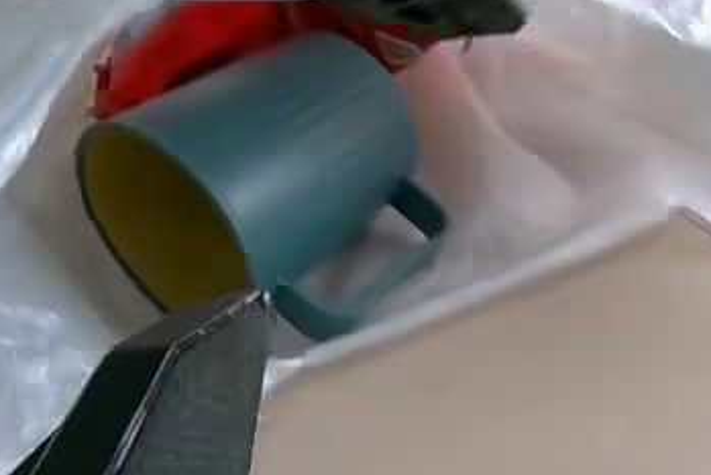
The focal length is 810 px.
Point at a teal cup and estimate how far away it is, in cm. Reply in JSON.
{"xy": [231, 182], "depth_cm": 23.5}
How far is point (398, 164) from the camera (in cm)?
29.2
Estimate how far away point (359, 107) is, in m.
0.275
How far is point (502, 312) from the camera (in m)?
0.278
